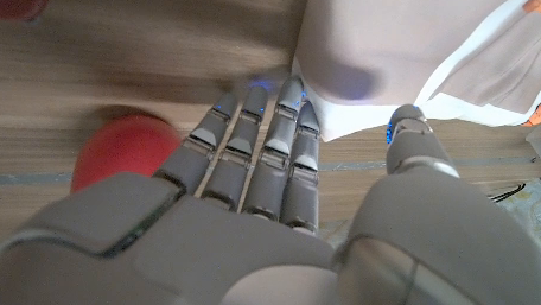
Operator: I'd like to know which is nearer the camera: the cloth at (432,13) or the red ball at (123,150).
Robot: The cloth
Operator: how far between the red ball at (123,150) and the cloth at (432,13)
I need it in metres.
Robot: Roughly 0.183 metres
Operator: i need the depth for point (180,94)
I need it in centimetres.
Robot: Roughly 18.3 centimetres
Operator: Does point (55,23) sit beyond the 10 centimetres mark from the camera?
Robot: Yes
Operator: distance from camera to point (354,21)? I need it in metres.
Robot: Roughly 0.123 metres
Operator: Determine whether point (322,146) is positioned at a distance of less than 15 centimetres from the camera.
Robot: No
